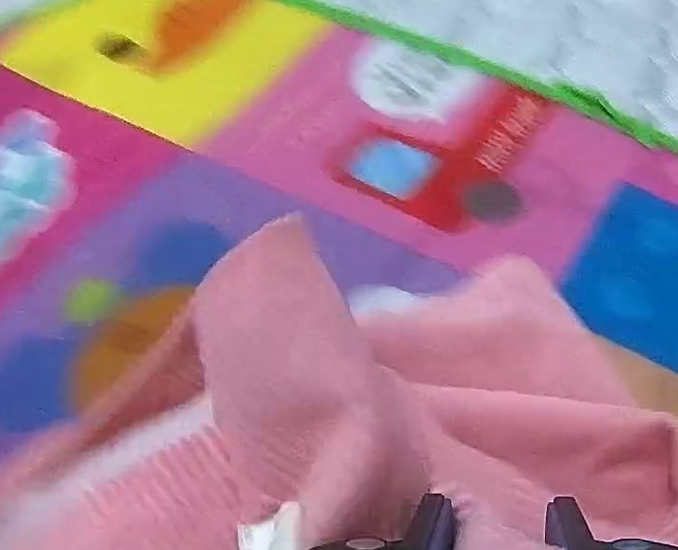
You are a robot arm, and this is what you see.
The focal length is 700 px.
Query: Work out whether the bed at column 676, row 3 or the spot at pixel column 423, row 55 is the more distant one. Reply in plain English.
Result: The bed at column 676, row 3 is farther.
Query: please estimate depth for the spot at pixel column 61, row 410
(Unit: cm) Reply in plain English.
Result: Its depth is about 24.7 centimeters.
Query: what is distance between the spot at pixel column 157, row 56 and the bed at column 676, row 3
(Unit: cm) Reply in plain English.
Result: The distance is about 42.5 centimeters.
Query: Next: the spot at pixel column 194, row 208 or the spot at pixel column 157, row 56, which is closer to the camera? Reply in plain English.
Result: Pretty sure it's the spot at pixel column 194, row 208.
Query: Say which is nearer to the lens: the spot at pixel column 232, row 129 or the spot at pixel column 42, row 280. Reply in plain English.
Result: That would be the spot at pixel column 42, row 280.
